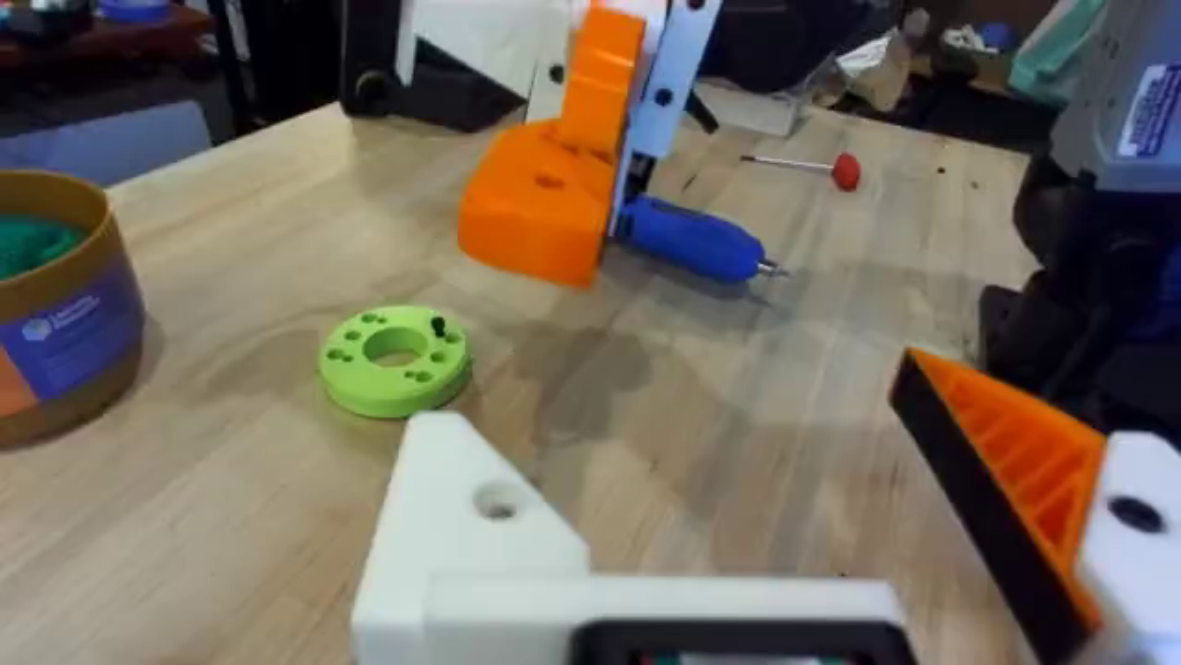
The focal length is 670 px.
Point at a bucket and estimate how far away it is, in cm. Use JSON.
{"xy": [54, 316], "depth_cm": 32.4}
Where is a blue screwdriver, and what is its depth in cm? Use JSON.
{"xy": [687, 235], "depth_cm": 51.9}
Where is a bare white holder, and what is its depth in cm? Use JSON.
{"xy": [484, 536], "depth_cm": 12.6}
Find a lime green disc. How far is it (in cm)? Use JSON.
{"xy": [393, 357], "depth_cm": 42.9}
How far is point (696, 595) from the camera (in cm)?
10.3
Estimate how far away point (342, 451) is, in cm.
36.7
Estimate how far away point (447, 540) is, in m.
0.124
